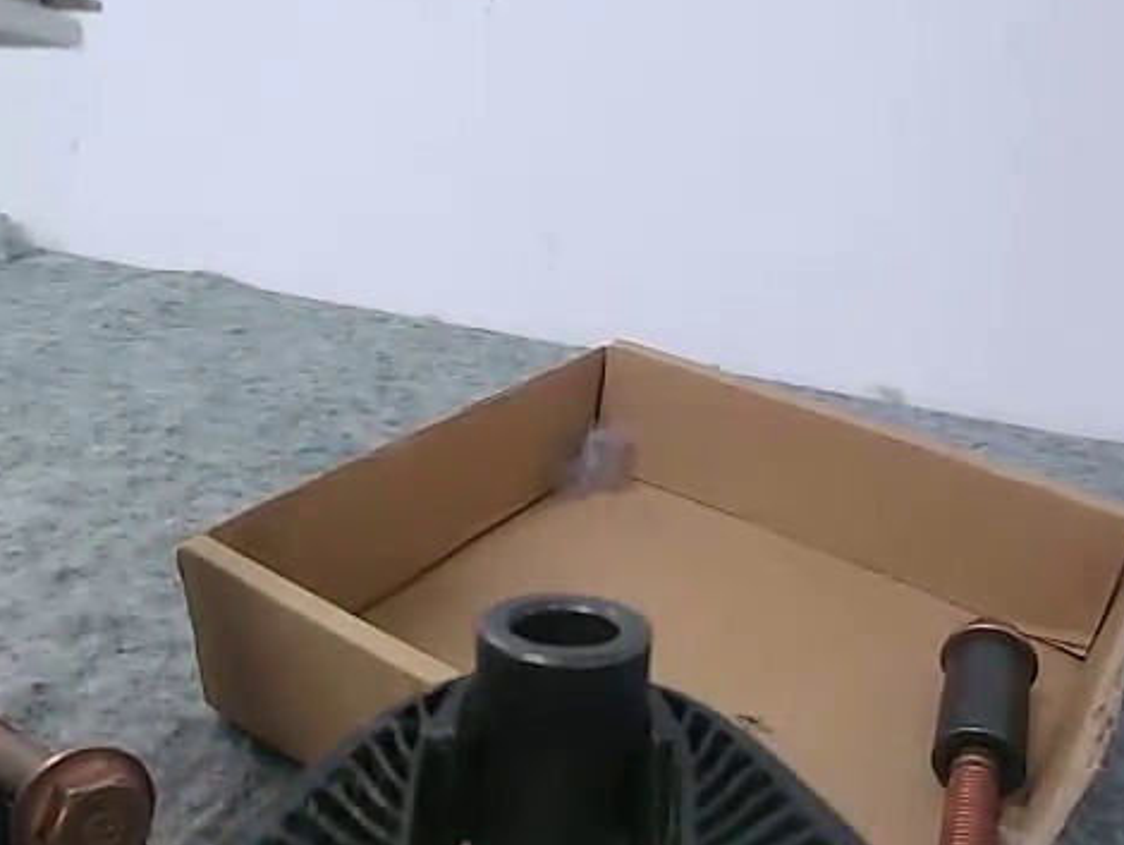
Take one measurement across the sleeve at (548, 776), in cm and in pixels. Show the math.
Actual size ~ 1.9 cm
Edge pixels: (471, 774), (646, 780)
Size in the image = sqrt((646 - 471)**2 + (780 - 774)**2) = 175 px
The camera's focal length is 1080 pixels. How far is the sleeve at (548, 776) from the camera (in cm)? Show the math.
Distance from the camera = focal length * actual size / size in the image = 1080 * 1.9 / 175 = 11.7 cm
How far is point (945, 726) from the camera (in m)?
0.208
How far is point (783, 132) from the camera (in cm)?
39.2
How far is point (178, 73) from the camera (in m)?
0.454
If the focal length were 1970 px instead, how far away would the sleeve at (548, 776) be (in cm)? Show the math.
Distance from the camera = focal length * actual size / size in the image = 1970 * 1.9 / 175 = 21.4 cm
